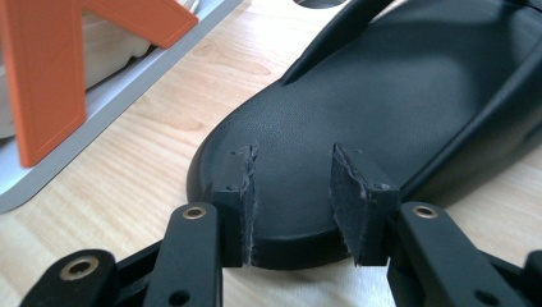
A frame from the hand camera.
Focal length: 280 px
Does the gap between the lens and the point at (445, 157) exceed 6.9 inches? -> No.
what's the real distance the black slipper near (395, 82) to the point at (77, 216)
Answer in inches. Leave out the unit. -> 7.4
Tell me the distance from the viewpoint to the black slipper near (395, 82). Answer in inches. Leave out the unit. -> 6.3
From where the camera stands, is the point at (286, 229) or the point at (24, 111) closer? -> point at (286, 229)
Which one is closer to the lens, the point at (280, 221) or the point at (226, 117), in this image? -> point at (280, 221)
